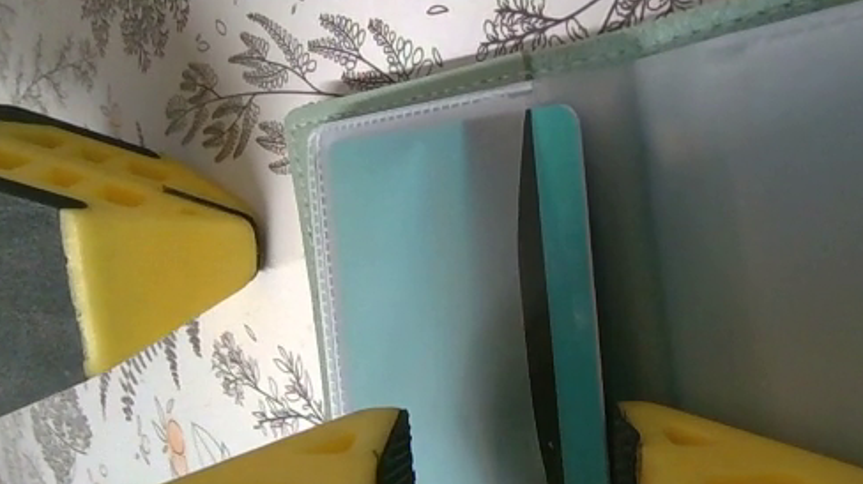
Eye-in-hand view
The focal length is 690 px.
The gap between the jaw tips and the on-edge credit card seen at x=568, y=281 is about 2.2 cm.
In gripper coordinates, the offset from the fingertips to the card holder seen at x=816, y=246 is 3.5 cm to the right, 3.0 cm up and 0.1 cm back.
